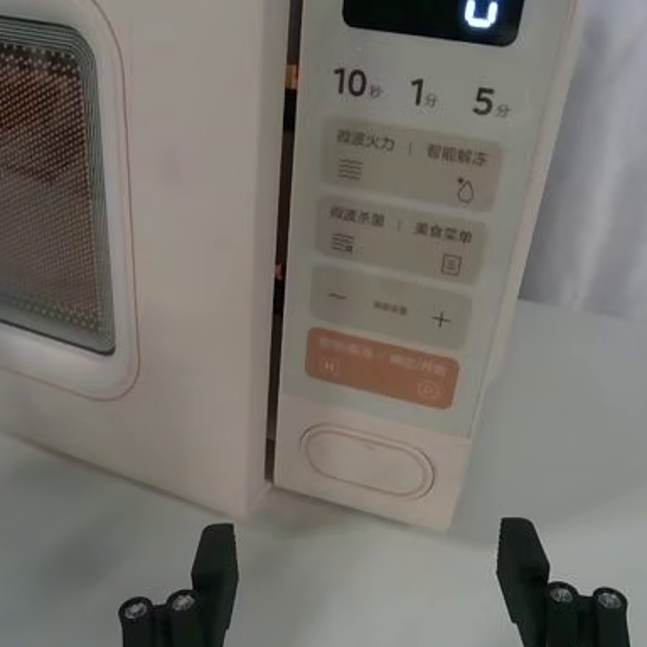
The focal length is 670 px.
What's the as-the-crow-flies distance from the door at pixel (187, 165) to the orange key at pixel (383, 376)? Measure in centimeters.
Roughly 10.5 cm.
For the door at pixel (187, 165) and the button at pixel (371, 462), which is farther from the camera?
The button sits farther back.
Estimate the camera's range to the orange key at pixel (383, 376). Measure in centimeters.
Roughly 25.3 cm from the viewpoint.
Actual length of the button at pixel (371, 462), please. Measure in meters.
Probably 0.058 m.
